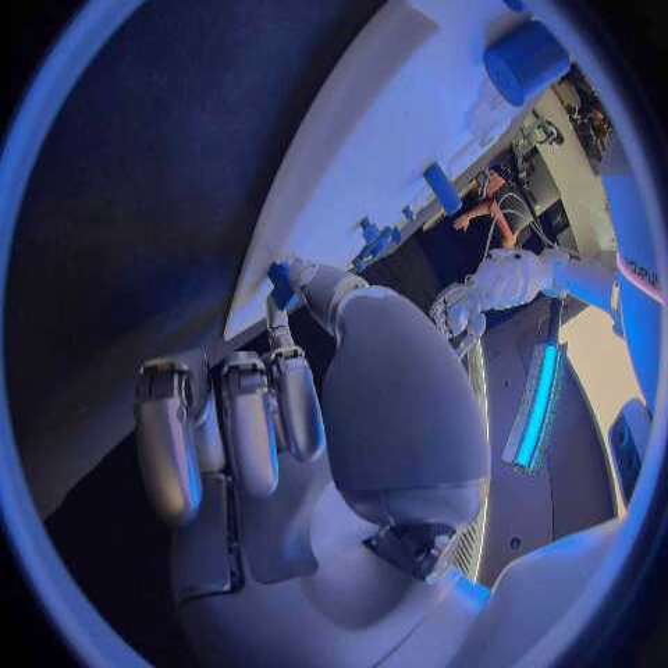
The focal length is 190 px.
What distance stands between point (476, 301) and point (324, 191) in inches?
16.92

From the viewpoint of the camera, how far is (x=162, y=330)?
0.301 ft

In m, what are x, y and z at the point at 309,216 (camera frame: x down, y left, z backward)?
(-0.044, 0.009, -0.082)

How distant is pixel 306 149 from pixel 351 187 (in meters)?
0.031

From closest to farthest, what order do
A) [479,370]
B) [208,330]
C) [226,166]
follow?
1. [226,166]
2. [208,330]
3. [479,370]

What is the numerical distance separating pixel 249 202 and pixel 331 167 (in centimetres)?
4.0

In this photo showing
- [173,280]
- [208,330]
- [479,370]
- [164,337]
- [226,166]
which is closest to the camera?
[226,166]

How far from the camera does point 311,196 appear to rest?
7.0 cm

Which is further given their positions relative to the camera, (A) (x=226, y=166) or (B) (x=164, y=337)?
(B) (x=164, y=337)

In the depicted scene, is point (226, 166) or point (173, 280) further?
point (173, 280)

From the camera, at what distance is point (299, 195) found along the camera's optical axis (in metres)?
0.071

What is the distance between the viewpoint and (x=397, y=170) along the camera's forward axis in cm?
9.3

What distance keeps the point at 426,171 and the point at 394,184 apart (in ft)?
0.134

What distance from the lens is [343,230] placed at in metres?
0.126

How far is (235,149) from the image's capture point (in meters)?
0.049

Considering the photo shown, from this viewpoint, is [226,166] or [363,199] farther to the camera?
[363,199]

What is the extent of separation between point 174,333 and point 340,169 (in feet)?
0.425

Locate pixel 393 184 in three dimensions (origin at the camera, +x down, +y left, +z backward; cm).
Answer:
(-8.2, -4.4, -11.0)

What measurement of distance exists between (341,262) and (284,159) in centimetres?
19.3

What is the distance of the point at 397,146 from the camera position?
7.0cm

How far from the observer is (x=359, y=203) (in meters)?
0.105

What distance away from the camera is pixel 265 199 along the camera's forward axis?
0.263 feet

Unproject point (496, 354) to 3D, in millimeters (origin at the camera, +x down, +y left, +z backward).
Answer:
(215, -2248, -1930)
